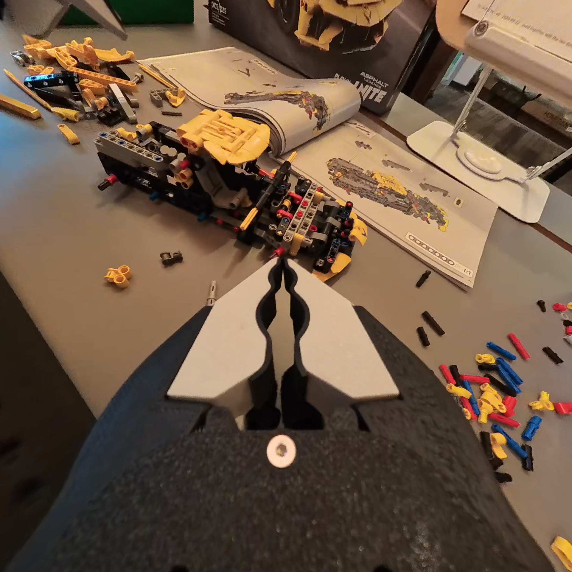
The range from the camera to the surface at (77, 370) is 14.6 cm.
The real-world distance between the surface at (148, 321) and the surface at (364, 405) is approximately 15.8 cm.
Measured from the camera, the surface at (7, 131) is 22.9 cm away.
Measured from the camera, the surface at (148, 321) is 16.9 cm away.
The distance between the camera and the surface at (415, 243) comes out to 26.7 cm.
